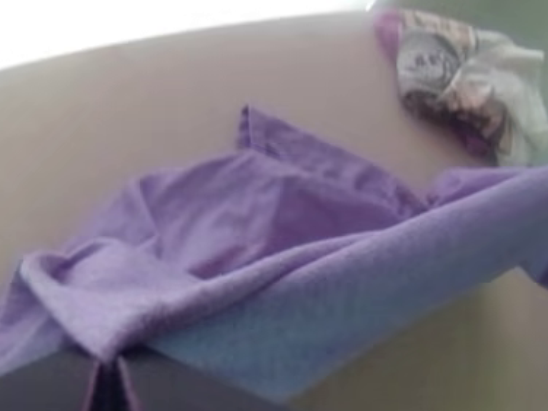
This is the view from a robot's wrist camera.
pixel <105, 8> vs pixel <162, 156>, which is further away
pixel <105, 8>
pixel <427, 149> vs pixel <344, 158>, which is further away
pixel <427, 149>
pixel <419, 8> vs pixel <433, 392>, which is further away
pixel <419, 8>
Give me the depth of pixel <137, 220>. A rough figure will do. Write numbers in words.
fifteen inches
